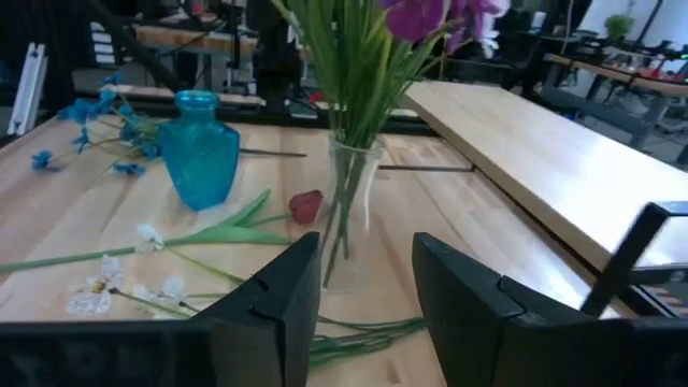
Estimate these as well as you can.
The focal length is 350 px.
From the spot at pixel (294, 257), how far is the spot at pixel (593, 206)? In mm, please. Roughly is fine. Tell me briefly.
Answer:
220 mm or so.
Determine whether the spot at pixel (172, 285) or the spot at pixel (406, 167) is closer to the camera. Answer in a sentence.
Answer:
The spot at pixel (172, 285) is nearer the lens.
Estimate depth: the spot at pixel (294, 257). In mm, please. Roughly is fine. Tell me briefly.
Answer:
86 mm.
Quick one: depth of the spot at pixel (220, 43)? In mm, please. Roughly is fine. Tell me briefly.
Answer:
About 1468 mm.
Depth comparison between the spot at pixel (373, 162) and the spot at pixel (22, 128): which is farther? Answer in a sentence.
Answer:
That would be the spot at pixel (22, 128).
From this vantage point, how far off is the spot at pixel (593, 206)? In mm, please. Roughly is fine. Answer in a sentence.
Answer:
Its depth is about 221 mm.
